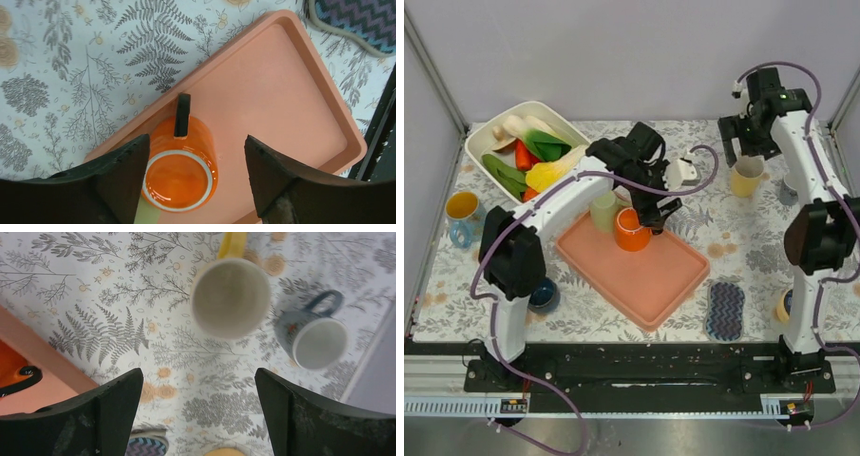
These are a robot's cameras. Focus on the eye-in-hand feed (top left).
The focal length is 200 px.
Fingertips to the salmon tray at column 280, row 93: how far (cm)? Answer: 16.8
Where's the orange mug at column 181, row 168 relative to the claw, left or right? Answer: left
